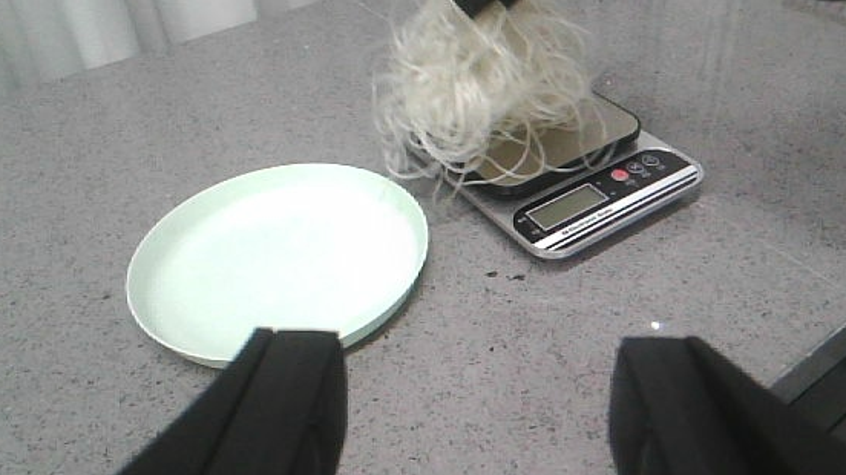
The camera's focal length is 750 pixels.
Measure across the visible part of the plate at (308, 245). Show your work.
True span ≈ 18.0 cm
Edge pixels: (126, 286), (426, 237)
Span in the image = √((426 − 126)² + (286 − 237)²) = 304 px
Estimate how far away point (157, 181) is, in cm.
57.6
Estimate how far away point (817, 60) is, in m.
0.683
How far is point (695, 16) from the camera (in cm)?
77.3
